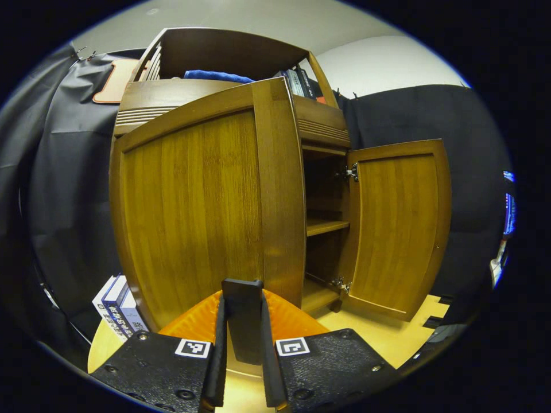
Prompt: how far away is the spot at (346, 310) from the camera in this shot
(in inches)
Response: 19.7 in

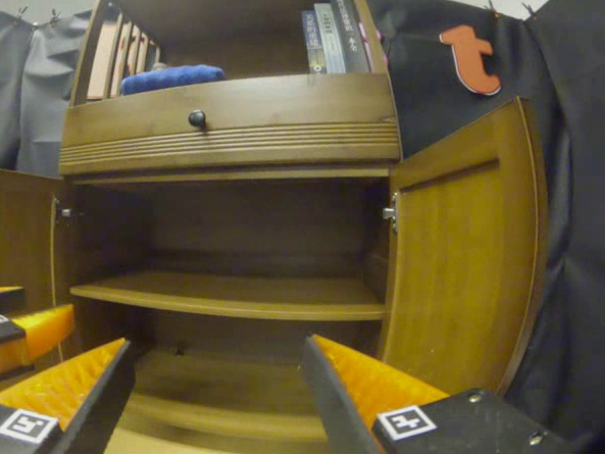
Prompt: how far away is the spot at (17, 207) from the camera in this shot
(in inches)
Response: 12.5 in

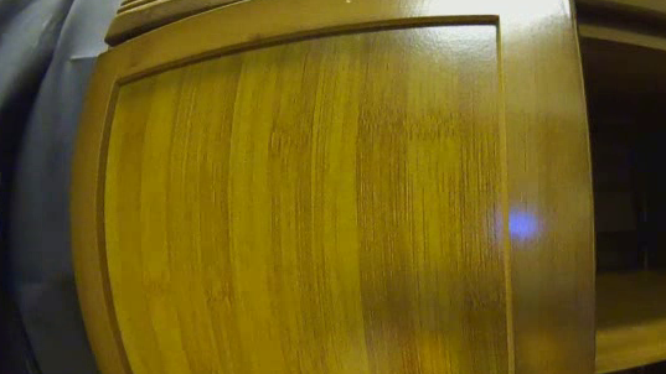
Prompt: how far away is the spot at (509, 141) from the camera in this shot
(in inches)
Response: 5.6 in

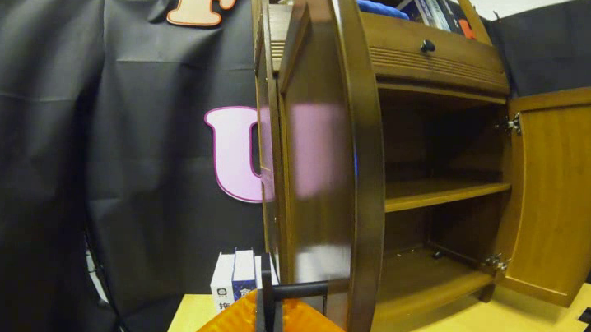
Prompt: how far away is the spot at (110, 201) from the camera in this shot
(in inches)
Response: 18.6 in

